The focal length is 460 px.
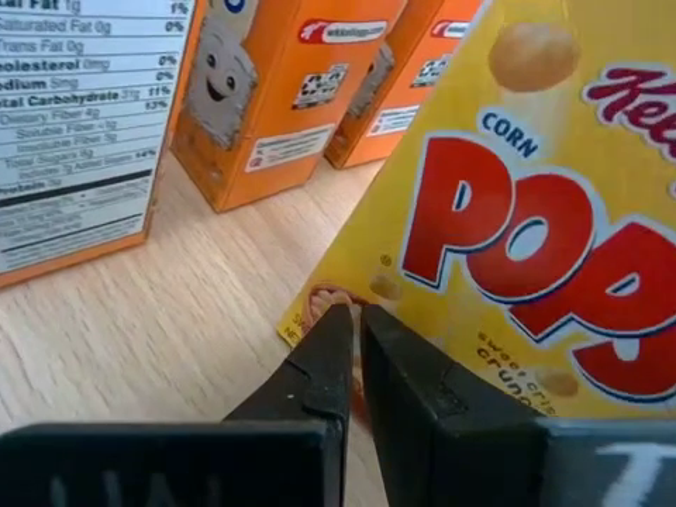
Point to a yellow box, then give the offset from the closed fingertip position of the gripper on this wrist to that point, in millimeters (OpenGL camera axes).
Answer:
(579, 241), offset (34, 20, 31)

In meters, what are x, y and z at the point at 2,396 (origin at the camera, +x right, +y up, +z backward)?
(-0.076, -0.033, -0.101)

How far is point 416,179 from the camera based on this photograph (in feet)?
0.315

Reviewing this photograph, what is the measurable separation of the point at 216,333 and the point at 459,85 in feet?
0.308

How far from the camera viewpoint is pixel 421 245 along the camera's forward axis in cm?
9.9

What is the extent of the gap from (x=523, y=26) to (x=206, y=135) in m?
0.102

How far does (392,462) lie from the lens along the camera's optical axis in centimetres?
7.9

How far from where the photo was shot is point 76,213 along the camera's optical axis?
10.6 cm

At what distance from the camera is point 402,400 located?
0.071m

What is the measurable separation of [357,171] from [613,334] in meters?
0.145

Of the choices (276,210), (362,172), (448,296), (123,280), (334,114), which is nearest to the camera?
(448,296)

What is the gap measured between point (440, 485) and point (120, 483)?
38 millimetres

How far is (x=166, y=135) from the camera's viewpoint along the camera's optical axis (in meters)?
0.105

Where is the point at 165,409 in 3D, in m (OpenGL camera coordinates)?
(-0.044, -0.040, -0.115)

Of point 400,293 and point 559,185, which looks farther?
point 400,293

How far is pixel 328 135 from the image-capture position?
16.5cm

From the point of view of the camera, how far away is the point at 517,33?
7.6cm

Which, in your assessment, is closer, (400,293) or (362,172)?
(400,293)
